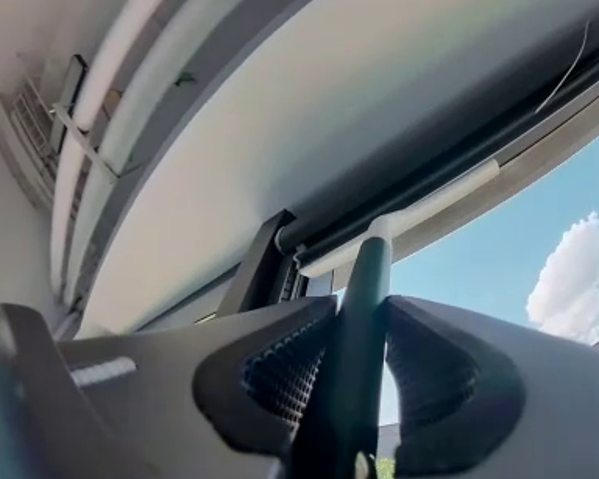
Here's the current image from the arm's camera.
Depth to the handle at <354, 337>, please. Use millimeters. Looks like 107 millimeters.
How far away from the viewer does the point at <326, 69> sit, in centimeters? About 28.9 centimeters.
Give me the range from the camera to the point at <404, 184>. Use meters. Its depth is about 0.263 meters.
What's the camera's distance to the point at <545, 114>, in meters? 0.142 meters, roughly.
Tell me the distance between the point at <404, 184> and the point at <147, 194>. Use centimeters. roughly 55.6 centimeters
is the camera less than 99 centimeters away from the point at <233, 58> yes
